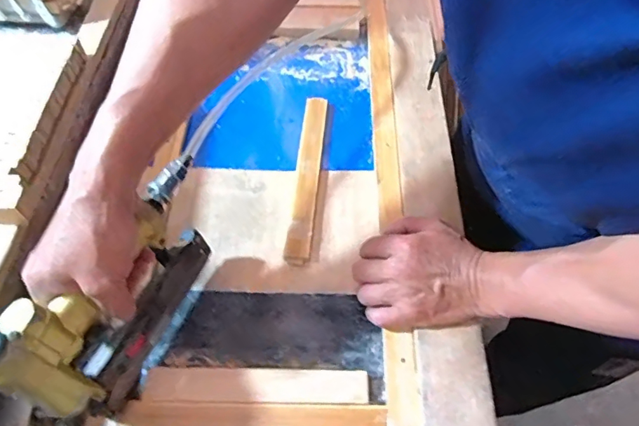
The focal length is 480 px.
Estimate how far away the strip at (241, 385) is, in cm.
45.3
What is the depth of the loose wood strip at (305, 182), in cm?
58.7
